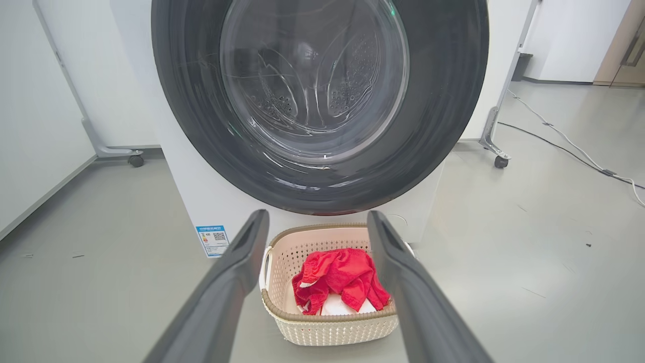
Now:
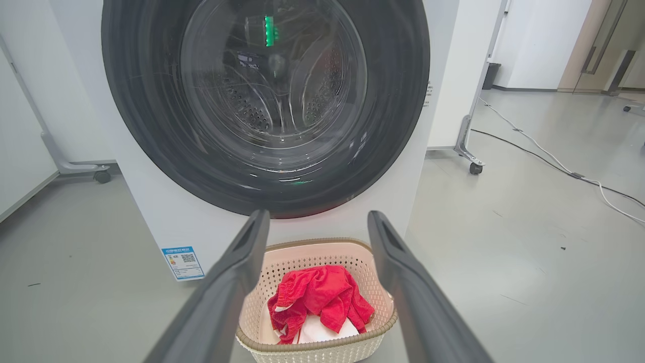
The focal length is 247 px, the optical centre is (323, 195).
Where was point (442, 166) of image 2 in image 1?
[465, 159]
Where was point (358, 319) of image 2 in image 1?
[377, 301]
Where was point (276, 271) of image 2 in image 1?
[300, 252]
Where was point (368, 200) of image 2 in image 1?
hidden
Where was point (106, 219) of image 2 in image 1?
[141, 200]
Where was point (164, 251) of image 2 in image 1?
[198, 228]
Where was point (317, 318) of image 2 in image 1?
[338, 297]
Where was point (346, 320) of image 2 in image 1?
[366, 301]
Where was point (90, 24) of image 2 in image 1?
[140, 16]
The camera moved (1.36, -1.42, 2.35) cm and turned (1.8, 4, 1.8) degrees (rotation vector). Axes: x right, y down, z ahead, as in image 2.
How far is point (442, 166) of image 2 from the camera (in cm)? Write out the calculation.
Match in image 1: (465, 159)
Lens distortion: small
Corrected for the turn = (465, 159) rotated by (-1.8, -4, -1.8) degrees = (441, 164)
Shift in y = 164 - 166 = -2 px, too small to triangulate
Depth ~ 121.2 cm
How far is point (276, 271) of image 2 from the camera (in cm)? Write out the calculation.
Match in image 1: (300, 252)
Lens distortion: small
Corrected for the turn = (300, 252) rotated by (-1.8, -4, -1.8) degrees = (284, 262)
Shift in y = 262 - 271 = -9 px, too small to triangulate
Depth ~ 55.6 cm
